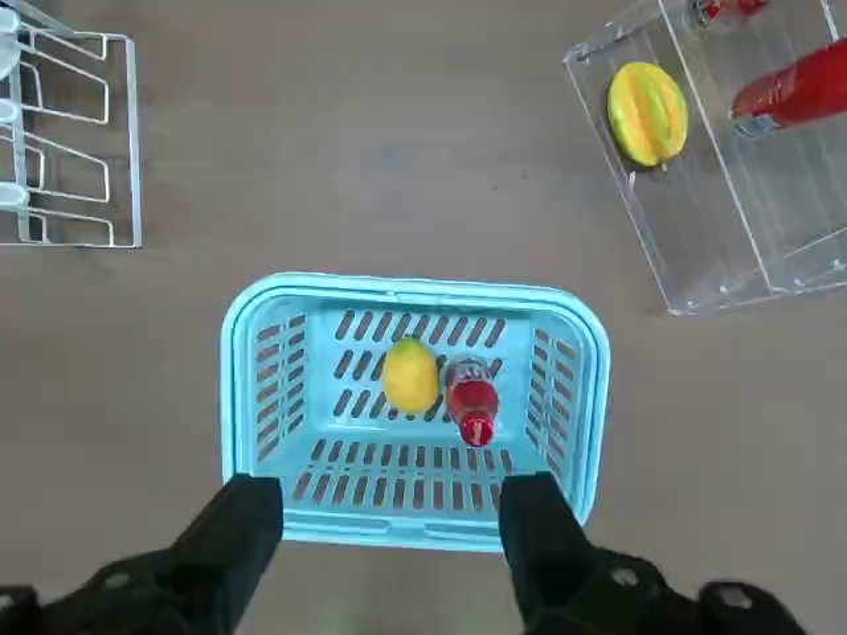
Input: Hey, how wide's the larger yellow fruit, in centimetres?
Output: 7.7
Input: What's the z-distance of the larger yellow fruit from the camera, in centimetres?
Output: 50.1
